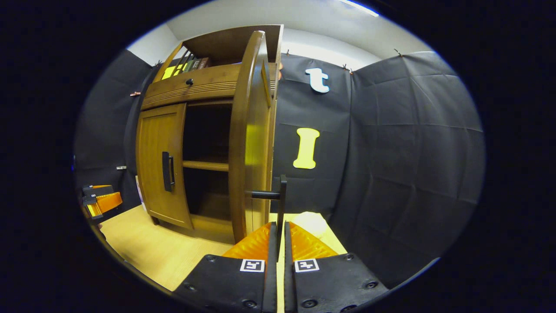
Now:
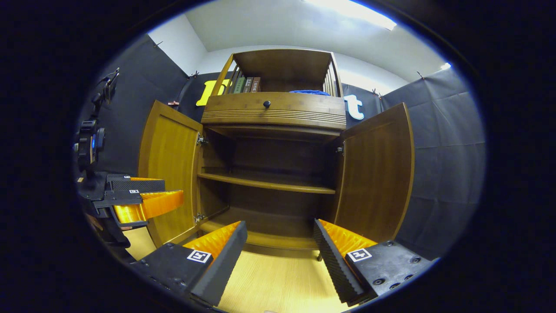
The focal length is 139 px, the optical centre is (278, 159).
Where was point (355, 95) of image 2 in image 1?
[321, 69]
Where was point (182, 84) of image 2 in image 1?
[144, 75]
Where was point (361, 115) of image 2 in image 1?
[326, 88]
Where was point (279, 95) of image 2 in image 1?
[206, 70]
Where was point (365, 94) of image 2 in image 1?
[333, 69]
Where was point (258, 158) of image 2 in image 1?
[202, 138]
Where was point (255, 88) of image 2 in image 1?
[201, 68]
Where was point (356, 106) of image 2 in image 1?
[321, 79]
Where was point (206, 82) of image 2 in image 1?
[165, 69]
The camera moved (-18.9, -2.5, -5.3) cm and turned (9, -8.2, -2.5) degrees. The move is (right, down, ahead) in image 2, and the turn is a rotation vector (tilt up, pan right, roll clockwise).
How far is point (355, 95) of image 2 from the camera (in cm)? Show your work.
Same point in image 1: (321, 69)
Lens distortion: too large to triangulate
Estimated depth ~ 105.8 cm
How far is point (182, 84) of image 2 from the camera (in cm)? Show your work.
Same point in image 1: (144, 75)
Lens distortion: too large to triangulate
Estimated depth ~ 87.8 cm
